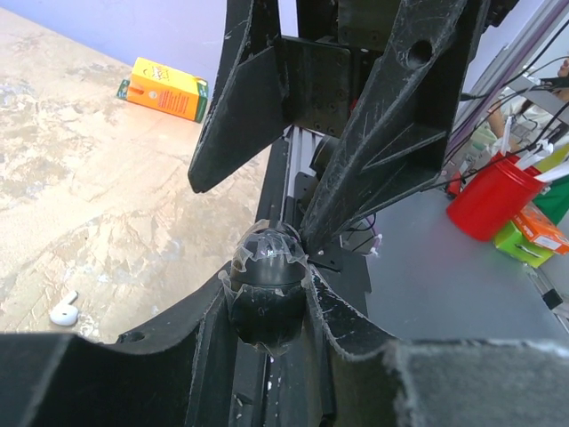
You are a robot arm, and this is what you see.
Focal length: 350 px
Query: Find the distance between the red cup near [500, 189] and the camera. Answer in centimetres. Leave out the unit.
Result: 63.3
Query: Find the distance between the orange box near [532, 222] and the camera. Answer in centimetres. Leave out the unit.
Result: 66.5
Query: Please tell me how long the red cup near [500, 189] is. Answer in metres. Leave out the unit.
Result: 0.152
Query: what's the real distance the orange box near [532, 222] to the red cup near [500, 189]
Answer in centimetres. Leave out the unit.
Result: 10.7
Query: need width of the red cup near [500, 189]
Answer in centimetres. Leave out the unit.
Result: 10.0
